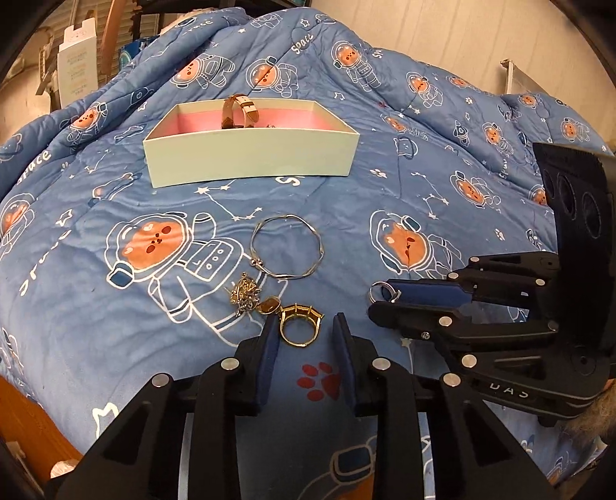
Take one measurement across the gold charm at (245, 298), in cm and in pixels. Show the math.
Actual size ≈ 1.8 cm
Opposite edges: (238, 281), (251, 310)
Size in the image = √((251 - 238)² + (310 - 281)²) = 32 px
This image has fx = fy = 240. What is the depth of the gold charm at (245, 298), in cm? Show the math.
Depth = focal length × actual size / size in the image = 240 × 1.8 / 32 = 13.5 cm
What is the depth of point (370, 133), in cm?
35.4
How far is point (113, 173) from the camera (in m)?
0.182
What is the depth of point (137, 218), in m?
0.148
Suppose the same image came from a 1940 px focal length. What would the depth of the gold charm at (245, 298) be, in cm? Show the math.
Depth = focal length × actual size / size in the image = 1940 × 1.8 / 32 = 109.1 cm
